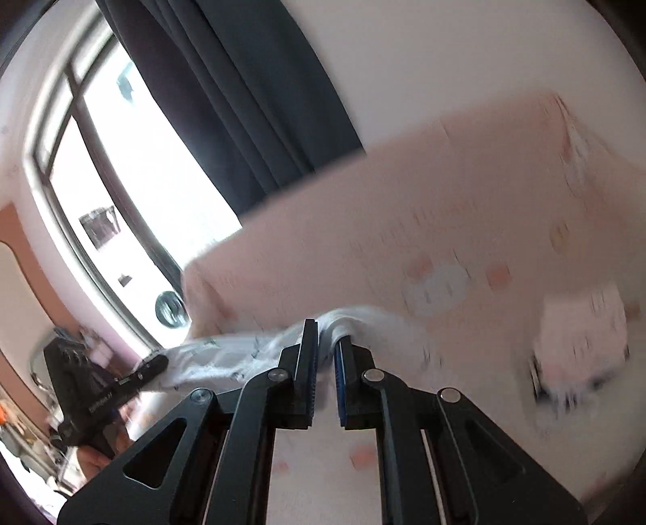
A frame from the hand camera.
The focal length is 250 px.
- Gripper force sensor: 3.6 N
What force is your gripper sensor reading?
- 3.6 N
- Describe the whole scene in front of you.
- My black gripper jaws are in front of a large pale pink cloth printed with cartoon faces, with a whitish stretch of fabric near the jaw tips. On the left, a hand is by another black gripper-like device. Behind them are a bright window with a dark frame, a dark curtain and a pale wall.
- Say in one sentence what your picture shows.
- It shows a pink patterned cloth spread out beyond my black gripper jaws, in a room with a bright window and a dark curtain.
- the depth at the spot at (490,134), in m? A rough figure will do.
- 0.47 metres
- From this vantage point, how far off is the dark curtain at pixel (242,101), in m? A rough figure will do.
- 0.64 metres
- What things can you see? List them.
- I can see black gripper jaws, a pale pink patterned cloth, a dark curtain, a bright window, a hand and another black gripper-like device.
